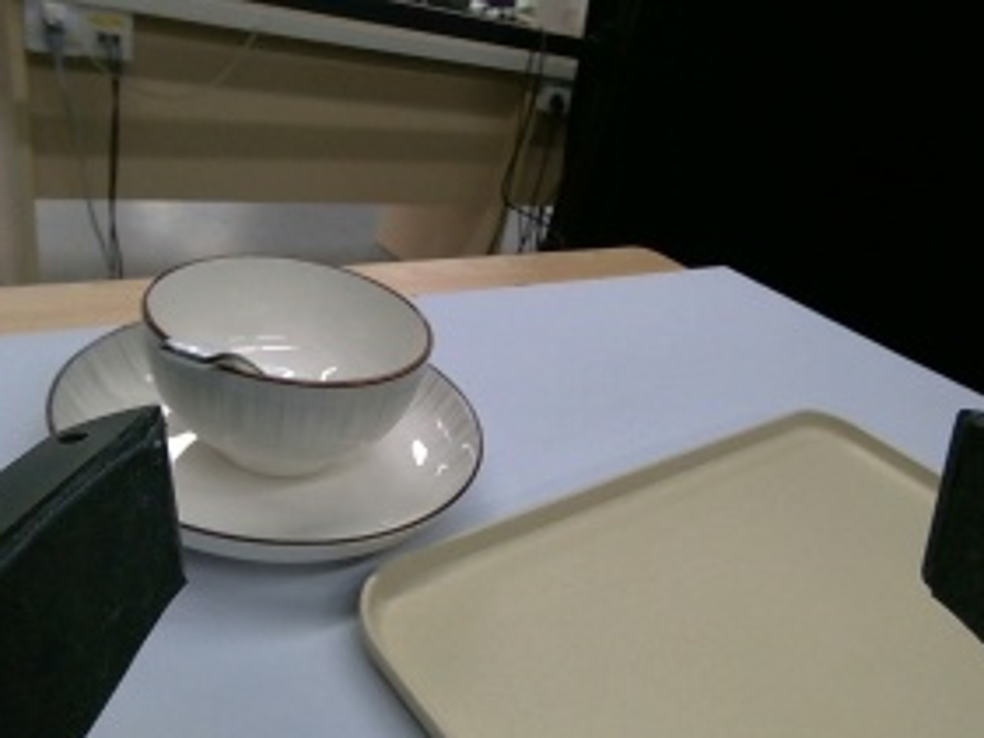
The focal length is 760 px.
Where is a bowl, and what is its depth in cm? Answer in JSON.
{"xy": [316, 334], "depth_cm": 35.9}
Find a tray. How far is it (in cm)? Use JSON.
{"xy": [681, 666], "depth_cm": 29.3}
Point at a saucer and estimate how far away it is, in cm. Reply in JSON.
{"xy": [334, 515], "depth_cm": 31.4}
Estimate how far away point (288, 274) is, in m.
0.359
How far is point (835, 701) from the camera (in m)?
0.297
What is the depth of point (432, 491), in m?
0.326
